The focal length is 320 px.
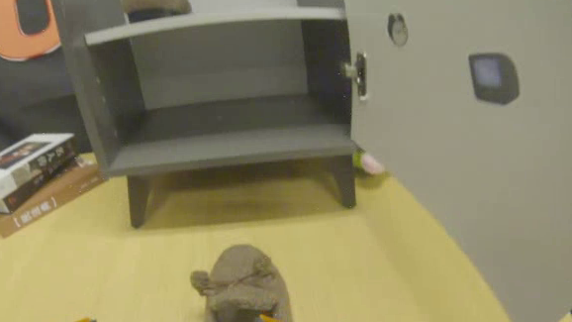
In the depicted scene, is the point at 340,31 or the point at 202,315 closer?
the point at 202,315

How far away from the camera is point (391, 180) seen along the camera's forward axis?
0.60 metres

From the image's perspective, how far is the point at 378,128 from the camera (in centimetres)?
37.4

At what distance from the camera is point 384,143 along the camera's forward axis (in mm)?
364

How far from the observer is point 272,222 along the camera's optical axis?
0.48m

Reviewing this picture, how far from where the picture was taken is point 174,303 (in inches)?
12.36

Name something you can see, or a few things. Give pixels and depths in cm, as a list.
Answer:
- grey shoe cabinet [211,38]: 60.2 cm

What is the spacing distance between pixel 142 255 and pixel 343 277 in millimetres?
273

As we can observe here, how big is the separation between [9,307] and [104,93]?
372 millimetres

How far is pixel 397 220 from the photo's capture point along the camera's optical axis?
18.70 inches

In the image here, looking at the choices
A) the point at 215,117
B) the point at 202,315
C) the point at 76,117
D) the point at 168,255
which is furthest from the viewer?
the point at 76,117

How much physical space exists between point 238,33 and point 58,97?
505mm

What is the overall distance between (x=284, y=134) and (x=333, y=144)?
0.08 meters

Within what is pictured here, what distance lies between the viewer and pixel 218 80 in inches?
25.25

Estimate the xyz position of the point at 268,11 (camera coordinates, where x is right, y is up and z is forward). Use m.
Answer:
(-0.004, 0.210, 0.364)

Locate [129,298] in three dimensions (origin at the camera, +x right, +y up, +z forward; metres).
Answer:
(-0.176, -0.185, 0.314)

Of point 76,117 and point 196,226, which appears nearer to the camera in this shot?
point 196,226

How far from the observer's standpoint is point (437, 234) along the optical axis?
0.43 meters
